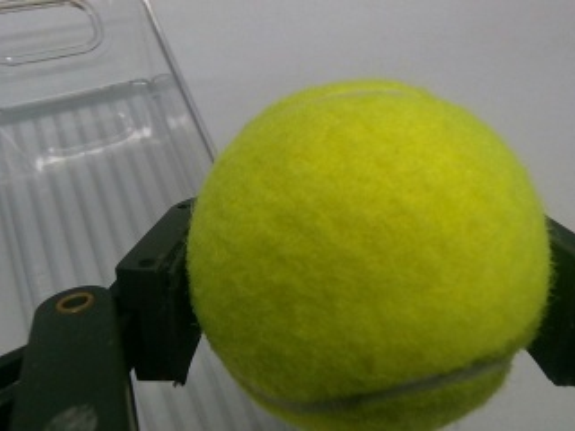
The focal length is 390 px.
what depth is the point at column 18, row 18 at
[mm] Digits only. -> 258
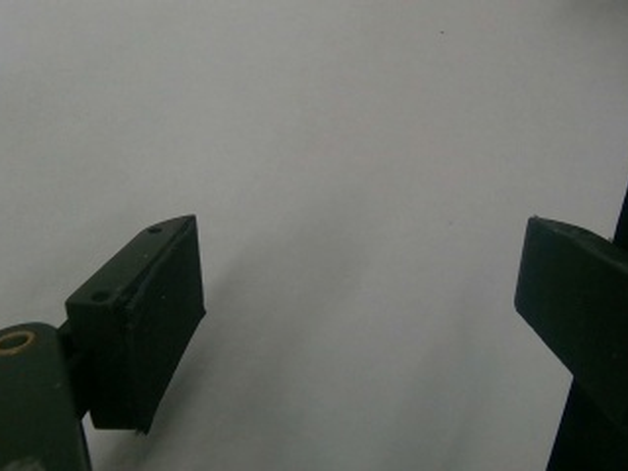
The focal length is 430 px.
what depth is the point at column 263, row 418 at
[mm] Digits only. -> 121
